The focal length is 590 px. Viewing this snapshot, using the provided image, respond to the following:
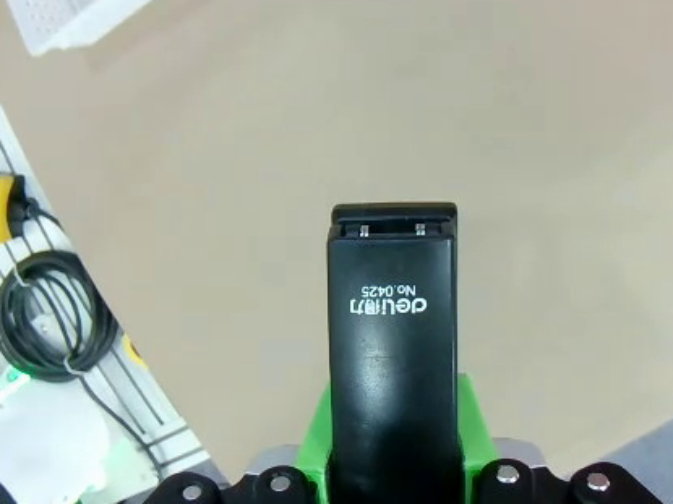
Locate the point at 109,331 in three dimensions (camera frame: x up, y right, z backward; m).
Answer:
(-0.085, -0.246, -0.601)

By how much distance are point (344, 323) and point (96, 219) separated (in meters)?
0.396

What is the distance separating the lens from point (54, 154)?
0.448 metres

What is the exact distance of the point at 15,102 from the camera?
1.454 ft

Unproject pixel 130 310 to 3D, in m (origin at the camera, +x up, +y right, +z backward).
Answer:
(-0.048, -0.172, -0.469)

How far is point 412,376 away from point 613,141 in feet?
1.139

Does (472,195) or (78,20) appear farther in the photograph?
(472,195)

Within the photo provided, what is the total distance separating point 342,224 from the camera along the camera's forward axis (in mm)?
121

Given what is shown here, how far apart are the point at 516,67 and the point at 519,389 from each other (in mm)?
247

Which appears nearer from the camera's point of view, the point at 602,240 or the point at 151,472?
the point at 602,240

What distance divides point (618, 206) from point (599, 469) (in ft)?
1.134

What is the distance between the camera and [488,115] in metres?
0.397

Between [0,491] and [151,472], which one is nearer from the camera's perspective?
[0,491]

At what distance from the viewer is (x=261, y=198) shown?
0.433m

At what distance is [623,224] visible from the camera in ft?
1.313

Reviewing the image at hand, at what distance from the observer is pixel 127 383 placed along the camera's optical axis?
628 mm

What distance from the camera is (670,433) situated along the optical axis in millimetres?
1321
